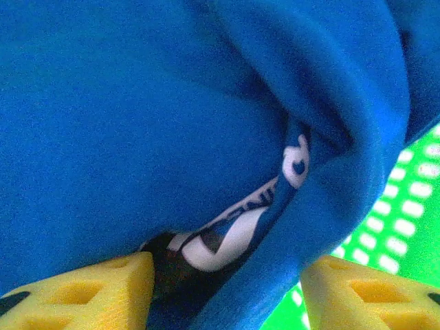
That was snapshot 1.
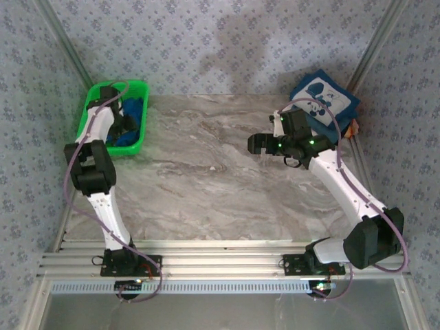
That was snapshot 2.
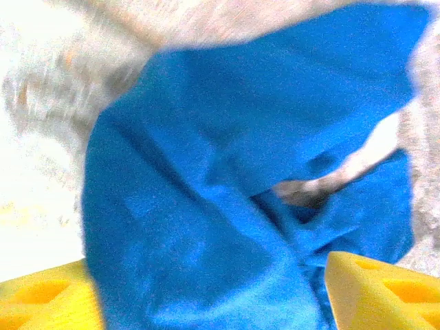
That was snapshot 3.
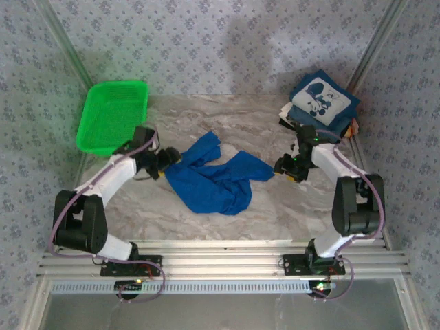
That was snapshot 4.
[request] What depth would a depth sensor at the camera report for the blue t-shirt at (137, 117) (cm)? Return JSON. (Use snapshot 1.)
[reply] {"answer_cm": 8.4}
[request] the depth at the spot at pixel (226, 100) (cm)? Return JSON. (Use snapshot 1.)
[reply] {"answer_cm": 9.6}
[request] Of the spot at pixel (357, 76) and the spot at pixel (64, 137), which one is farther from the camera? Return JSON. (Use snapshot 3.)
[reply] {"answer": "spot at pixel (357, 76)"}
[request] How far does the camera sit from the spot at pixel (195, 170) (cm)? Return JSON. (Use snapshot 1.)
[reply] {"answer_cm": 8.4}
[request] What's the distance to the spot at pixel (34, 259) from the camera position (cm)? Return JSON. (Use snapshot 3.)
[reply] {"answer_cm": 14.4}
